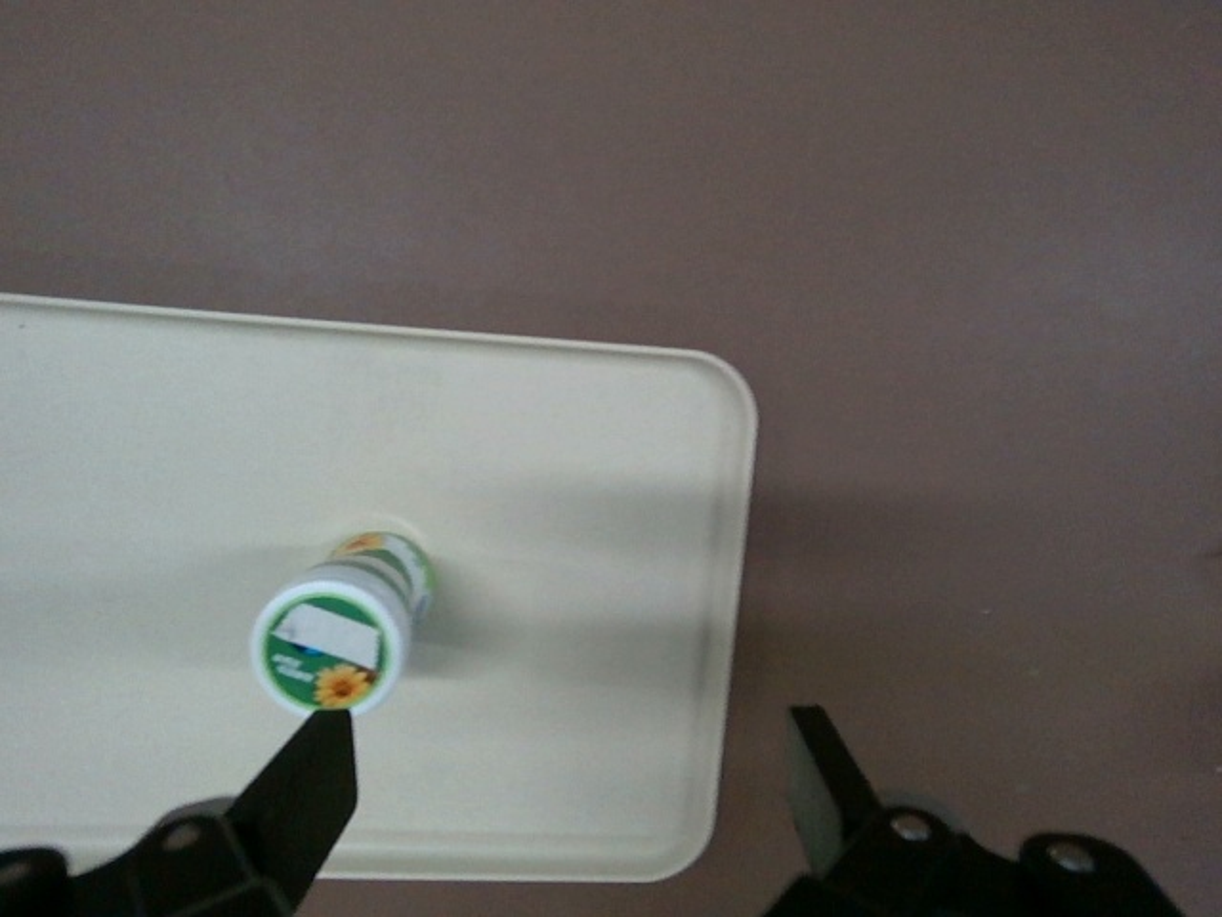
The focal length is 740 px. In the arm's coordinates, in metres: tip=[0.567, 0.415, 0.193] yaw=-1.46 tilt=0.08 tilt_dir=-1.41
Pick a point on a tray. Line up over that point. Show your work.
Tray: at (575, 480)
Spot straight below the gripper: (566, 519)
Error right in the picture ≈ 0.005 m
Error up in the picture ≈ 0.019 m
Picture right, in the arm's axes = (cos(yaw), sin(yaw)) = (cos(-1.46), sin(-1.46)) = (0.111, -0.994)
Picture up, in the arm's axes = (-sin(yaw), cos(yaw)) = (0.994, 0.111)
Move = error right * picture right + error up * picture up = 0.005 * (0.111, -0.994) + 0.019 * (0.994, 0.111) = (0.019, -0.003) m
Target = tip + move = (0.567, 0.415) + (0.019, -0.003) = (0.586, 0.412) m
Distance to move = sqrt(0.019^2 + (-0.003)^2) = 0.019 m
Lined up before the move (within 0.02 m)? 0.019 < 0.02, so yes
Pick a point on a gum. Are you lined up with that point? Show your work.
Gum: at (329, 652)
Spot straight below the gripper: (566, 519)
Error right in the picture ≈ -0.084 m
Error up in the picture ≈ -0.025 m
Picture right, in the arm's axes = (cos(yaw), sin(yaw)) = (cos(-1.46), sin(-1.46)) = (0.111, -0.994)
Picture up, in the arm's axes = (-sin(yaw), cos(yaw)) = (0.994, 0.111)
Move = error right * picture right + error up * picture up = -0.084 * (0.111, -0.994) + (-0.025) * (0.994, 0.111) = (-0.034, 0.081) m
Target = tip + move = (0.567, 0.415) + (-0.034, 0.081) = (0.533, 0.496) m
Distance to move = sqrt((-0.034)^2 + 0.081^2) = 0.088 m
Lined up (within 0.02 m)? 0.088 >= 0.02, so no
